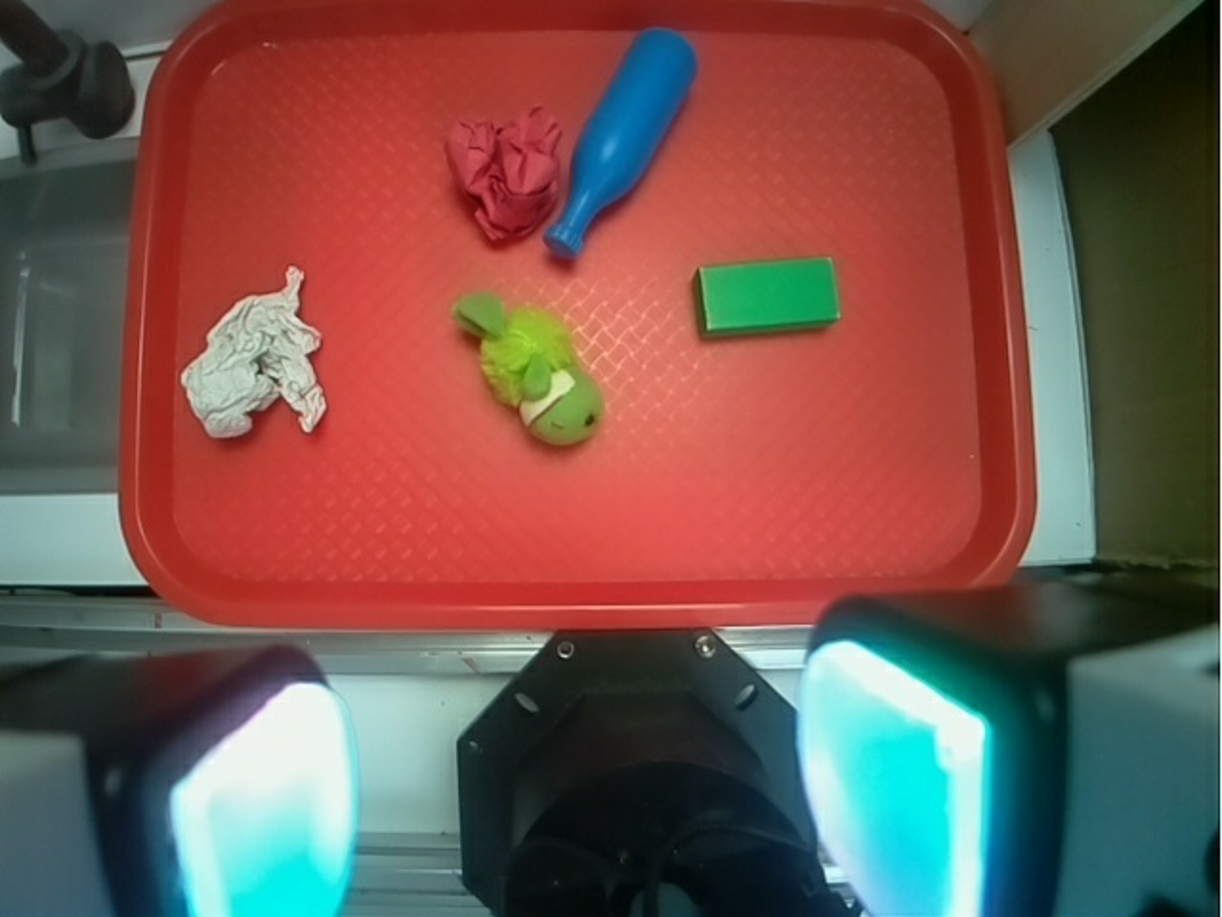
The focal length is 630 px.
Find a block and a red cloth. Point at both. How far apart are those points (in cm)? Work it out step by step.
Block: at (764, 295), depth ≈ 27.9 cm
Red cloth: at (503, 172), depth ≈ 26.3 cm
Difference in the image plane ≈ 12.4 cm
Depth difference = 27.9 - 26.3 = 1.6 cm
Distance = √(difference in the image plane² + depth difference²) = √(12.4² + 1.6²) = 12.5 cm
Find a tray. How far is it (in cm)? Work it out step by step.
Pixel: (955, 478)
Edge pixels: (126, 314), (1020, 314)
Span in pixels = 1020 - 126 = 894 px
Actual span ≈ 41.2 cm
Distance = focal length · actual span / span in pixels = 630 · 41.2 / 894 = 29.0 cm
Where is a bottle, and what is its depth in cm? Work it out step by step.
Pixel: (619, 140)
Edge pixels: (587, 126), (650, 161)
Span in pixels = √((650 - 587)² + (161 - 126)²) = 72 px
Actual span ≈ 3.2 cm
Distance = focal length · actual span / span in pixels = 630 · 3.2 / 72 = 28.0 cm
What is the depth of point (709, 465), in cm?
28.8
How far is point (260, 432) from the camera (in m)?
0.284
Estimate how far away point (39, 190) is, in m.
0.293
